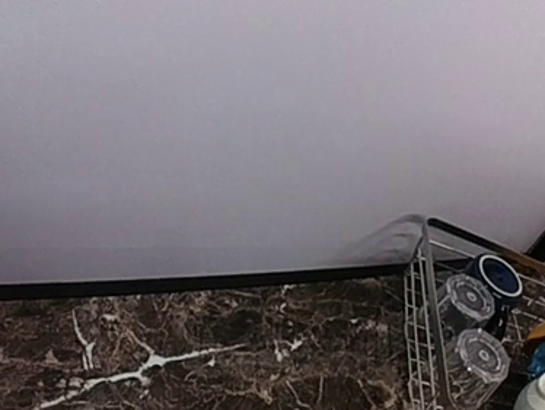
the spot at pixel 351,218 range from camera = 63.5 centimeters.
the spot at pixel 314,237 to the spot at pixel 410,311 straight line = 16.8 centimeters.
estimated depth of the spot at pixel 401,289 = 68.4 centimeters.
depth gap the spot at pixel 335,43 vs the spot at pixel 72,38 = 9.1 centimeters.
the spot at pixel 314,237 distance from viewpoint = 63.4 centimeters.
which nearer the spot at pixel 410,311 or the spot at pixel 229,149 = The spot at pixel 229,149.
